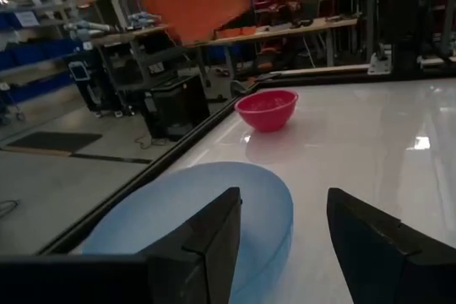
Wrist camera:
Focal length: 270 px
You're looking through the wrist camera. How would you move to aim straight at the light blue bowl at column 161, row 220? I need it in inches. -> left: 5 inches and down: 4 inches
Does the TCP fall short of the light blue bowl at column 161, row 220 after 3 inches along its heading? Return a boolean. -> true
